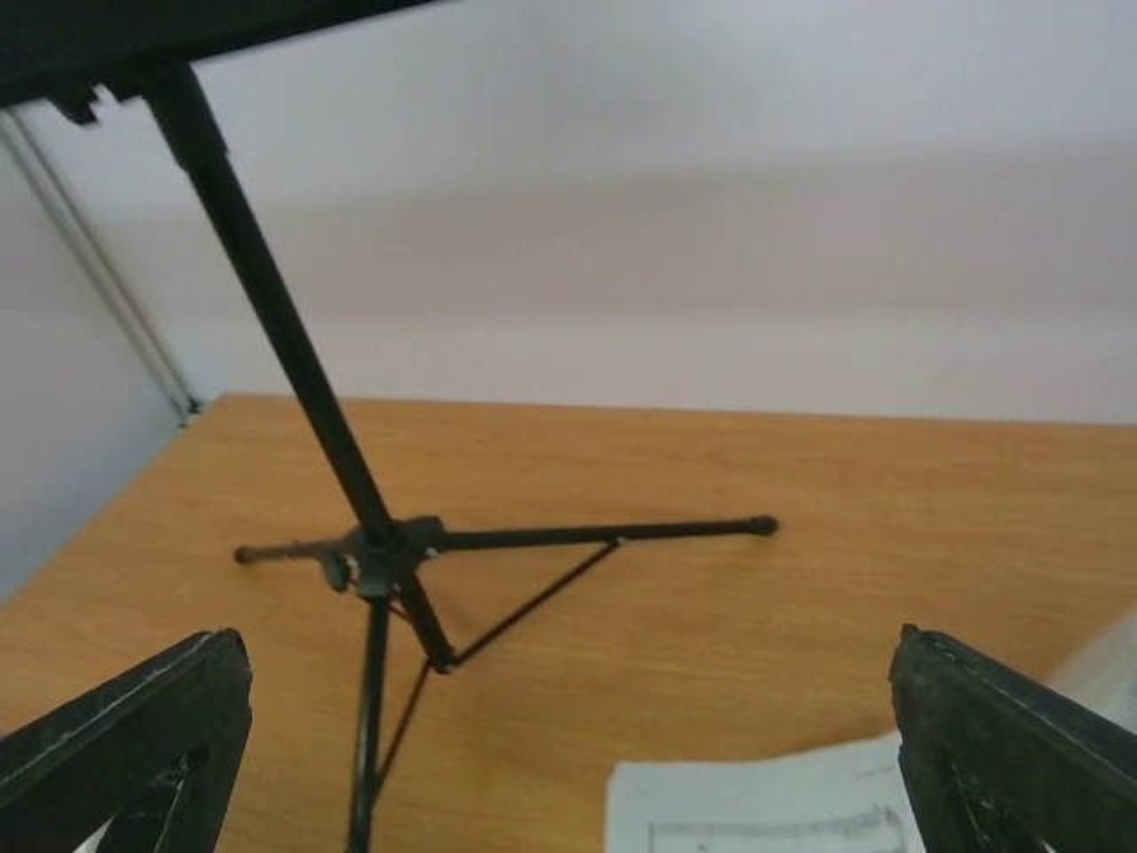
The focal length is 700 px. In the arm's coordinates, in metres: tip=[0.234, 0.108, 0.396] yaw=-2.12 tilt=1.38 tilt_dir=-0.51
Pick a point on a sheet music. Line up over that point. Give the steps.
Sheet music: at (835, 798)
Where the gripper would land: below the picture
Error right in the picture ≈ 0.103 m
Error up in the picture ≈ 0.148 m
Picture right, in the arm's axes = (cos(yaw), sin(yaw)) = (cos(-2.12), sin(-2.12)) = (-0.522, -0.853)
Picture up, in the arm's axes = (-sin(yaw), cos(yaw)) = (0.853, -0.522)
Move = error right · picture right + error up · picture up = 0.103 · (-0.522, -0.853) + 0.148 · (0.853, -0.522) = (0.072, -0.165) m
Target = tip + move = (0.234, 0.108) + (0.072, -0.165) = (0.306, -0.057) m
Length of the move = √(0.072² + (-0.165)²) = 0.180 m
Lined up before moving (within 0.02 m)? 0.180 ≥ 0.02, so no
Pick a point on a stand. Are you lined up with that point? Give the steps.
Stand: at (377, 560)
Where the gripper would land: below the picture
Error right in the picture ≈ -0.154 m
Error up in the picture ≈ 0.231 m
Picture right, in the arm's axes = (cos(yaw), sin(yaw)) = (cos(-2.12), sin(-2.12)) = (-0.522, -0.853)
Picture up, in the arm's axes = (-sin(yaw), cos(yaw)) = (0.853, -0.522)
Move = error right · picture right + error up · picture up = -0.154 · (-0.522, -0.853) + 0.231 · (0.853, -0.522) = (0.277, 0.011) m
Target = tip + move = (0.234, 0.108) + (0.277, 0.011) = (0.511, 0.119) m
Length of the move = √(0.277² + 0.011²) = 0.277 m
Lined up (within 0.02 m)? 0.277 ≥ 0.02, so no
